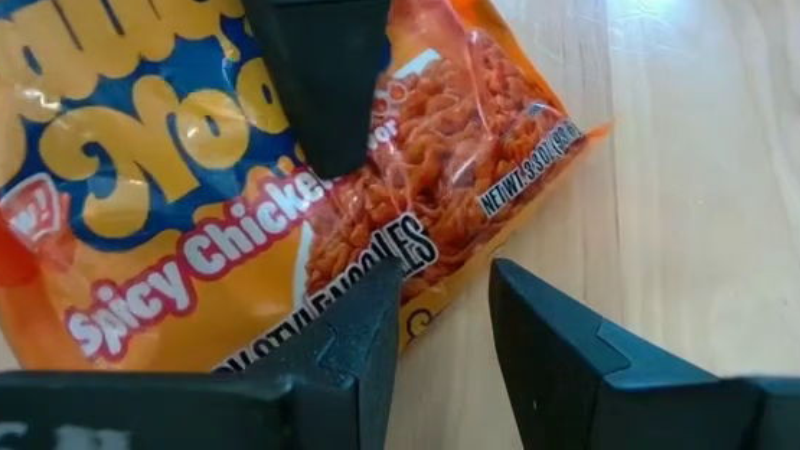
[request] In the gripper frame, how far must I translate up or down so I'm aligned with the packet? Report lengths in mm.
[reply] up by 14 mm
[request] How far is the packet from me, looking through this camera? Report lengths in mm.
[reply] roughly 92 mm
[request] Does aligning the hand with the packet involve moving right? True or false?
[reply] false
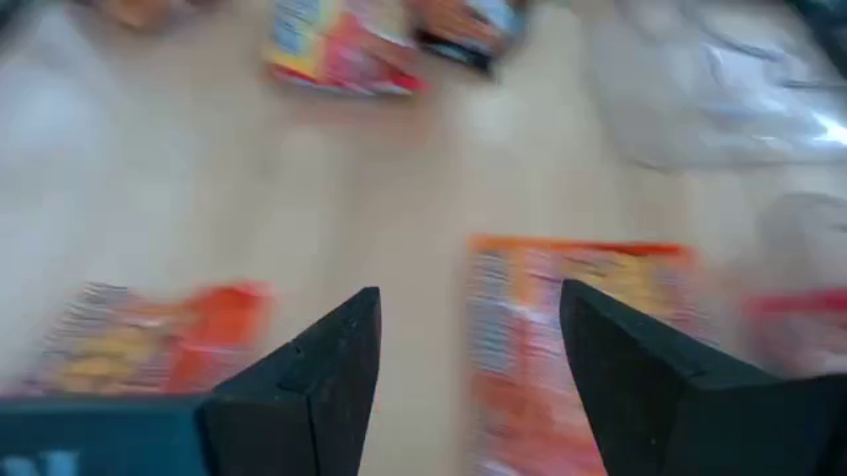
[request] In the gripper frame, how far must I translate up or down so I'm aligned with the red Ramen Beef packet near [469, 28]? Report lengths in mm.
[reply] up by 93 mm
[request] How far is the red Maruchan packet near [342, 48] from me, looking through this camera? Report lengths in mm.
[reply] roughly 312 mm
[request] Does aligning the hand with the red Maruchan packet near [342, 48] involve moving right? True or false?
[reply] false
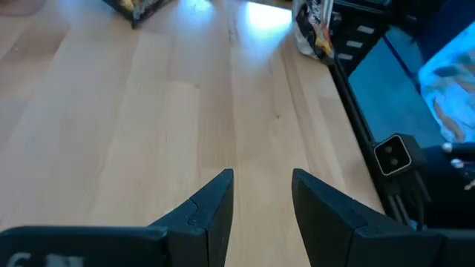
[request] In the gripper frame, how far must I translate up or down so I'm aligned with the red Ramen Beef packet near [310, 10]? Report lengths in mm.
[reply] up by 119 mm
[request] How far is the red Ramen Beef packet near [310, 10] from me, looking through this camera? Report lengths in mm.
[reply] roughly 416 mm
[request] Does aligning the hand with the red Ramen Beef packet near [310, 10] involve moving right? True or false?
[reply] true
